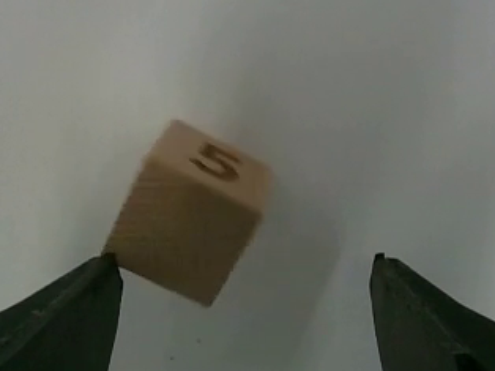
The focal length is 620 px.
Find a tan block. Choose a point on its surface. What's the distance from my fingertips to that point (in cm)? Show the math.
Where the fingertips would meet: pixel (242, 273), depth: about 14.9 cm
Tan block: pixel (189, 218), depth: about 14.0 cm
Forward = object depth - fingertip depth = 14.0 - 14.9 = -0.9 cm
Right of the fingertips: about -1.2 cm
Down from the fingertips: about -1.3 cm
Straight-line distance = sqrt(forward^2 + right^2 + down^2) = sqrt((-0.9)^2 + (-1.2)^2 + (-1.3)^2) = 2.0 cm
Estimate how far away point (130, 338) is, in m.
0.19
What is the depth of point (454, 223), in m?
0.17
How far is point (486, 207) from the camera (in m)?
0.17
